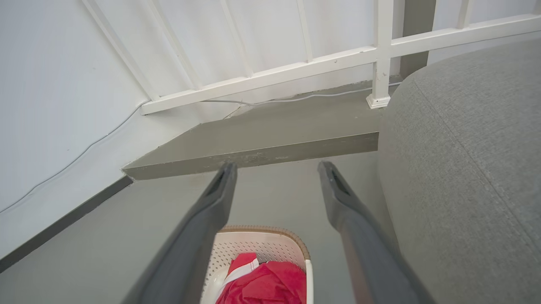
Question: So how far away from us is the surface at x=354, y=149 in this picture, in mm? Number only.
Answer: 625

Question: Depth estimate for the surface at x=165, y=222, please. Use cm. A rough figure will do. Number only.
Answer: 66

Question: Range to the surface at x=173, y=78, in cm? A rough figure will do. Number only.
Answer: 82

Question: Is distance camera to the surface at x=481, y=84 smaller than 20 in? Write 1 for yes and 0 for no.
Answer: 1

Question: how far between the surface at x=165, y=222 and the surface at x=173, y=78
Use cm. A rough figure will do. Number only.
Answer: 55

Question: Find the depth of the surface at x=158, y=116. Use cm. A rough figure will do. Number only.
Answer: 84

